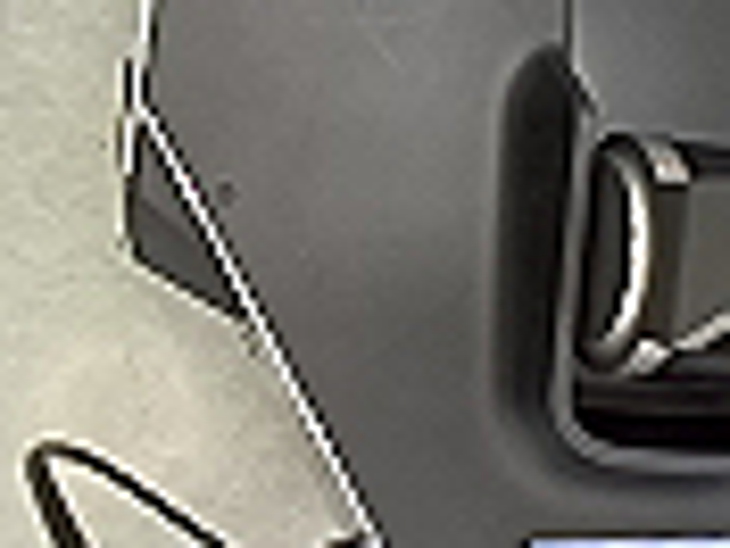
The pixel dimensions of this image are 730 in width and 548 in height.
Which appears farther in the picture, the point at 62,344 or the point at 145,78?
the point at 62,344

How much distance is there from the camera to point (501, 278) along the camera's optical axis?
0.40 m

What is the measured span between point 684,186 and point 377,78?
0.17 metres

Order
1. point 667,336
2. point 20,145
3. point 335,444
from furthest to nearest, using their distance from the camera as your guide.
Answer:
point 20,145, point 335,444, point 667,336

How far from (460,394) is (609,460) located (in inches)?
3.35

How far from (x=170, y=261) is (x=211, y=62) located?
0.12m

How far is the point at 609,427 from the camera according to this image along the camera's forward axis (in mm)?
410

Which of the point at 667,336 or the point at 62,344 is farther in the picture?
the point at 62,344

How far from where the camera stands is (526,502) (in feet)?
1.32

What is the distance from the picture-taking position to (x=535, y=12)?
0.41 m

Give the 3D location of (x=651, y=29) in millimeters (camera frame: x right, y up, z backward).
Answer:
(185, 159, -460)

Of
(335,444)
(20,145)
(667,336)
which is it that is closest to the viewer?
(667,336)

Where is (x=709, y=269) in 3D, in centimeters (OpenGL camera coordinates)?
(14.1, 0.1, -29.3)

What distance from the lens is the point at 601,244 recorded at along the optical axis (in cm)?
35.8

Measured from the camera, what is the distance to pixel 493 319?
40.2cm

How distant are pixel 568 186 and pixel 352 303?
126 mm

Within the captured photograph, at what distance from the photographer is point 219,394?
733 millimetres

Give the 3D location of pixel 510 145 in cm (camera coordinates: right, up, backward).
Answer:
(8.1, 7.1, -40.8)

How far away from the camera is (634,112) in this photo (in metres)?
0.45

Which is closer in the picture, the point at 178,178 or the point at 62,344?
the point at 178,178

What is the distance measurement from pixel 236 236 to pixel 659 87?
0.28 meters

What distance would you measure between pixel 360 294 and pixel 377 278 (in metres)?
0.01

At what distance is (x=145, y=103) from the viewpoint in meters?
0.39
